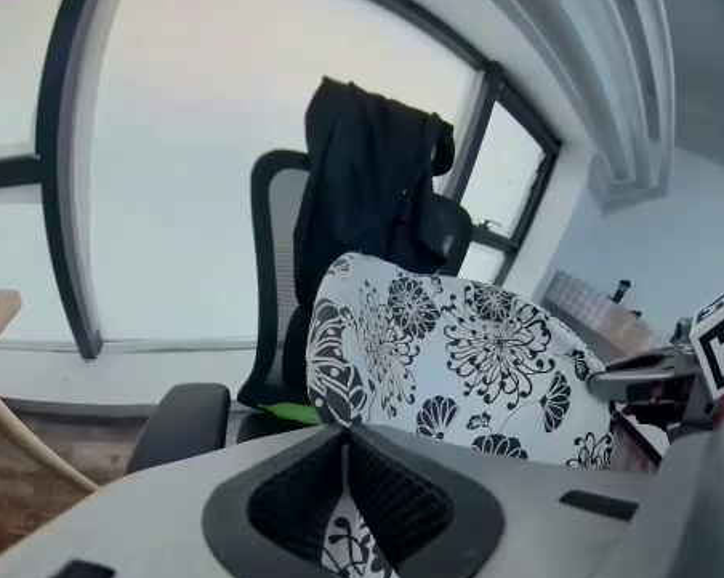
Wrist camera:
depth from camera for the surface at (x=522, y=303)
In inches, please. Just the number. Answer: 10.0
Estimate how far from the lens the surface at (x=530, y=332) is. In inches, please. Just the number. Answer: 9.3
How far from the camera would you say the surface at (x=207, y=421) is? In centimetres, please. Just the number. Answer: 19.5
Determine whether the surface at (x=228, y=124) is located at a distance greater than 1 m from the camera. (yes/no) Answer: No
